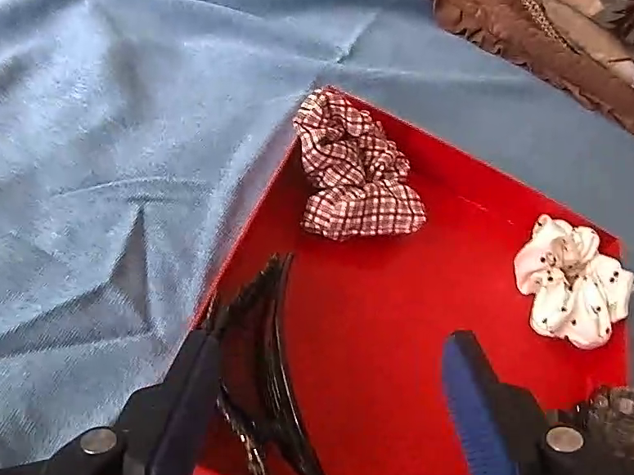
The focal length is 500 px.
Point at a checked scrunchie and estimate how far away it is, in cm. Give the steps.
Pixel: (356, 180)
Endpoints: (355, 104), (365, 238)
Size in the image = √((365 − 355)² + (238 − 104)²) = 134 px
Physical size ≈ 7.6 cm
Distance = focal length × physical size / size in the image = 500 × 7.6 / 134 = 28.4 cm
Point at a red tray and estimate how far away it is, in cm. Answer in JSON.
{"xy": [385, 447], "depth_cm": 21.9}
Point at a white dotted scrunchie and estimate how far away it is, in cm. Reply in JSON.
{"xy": [573, 290], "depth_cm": 27.9}
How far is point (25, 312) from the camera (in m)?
0.200
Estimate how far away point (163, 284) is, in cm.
23.7
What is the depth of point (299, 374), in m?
0.229
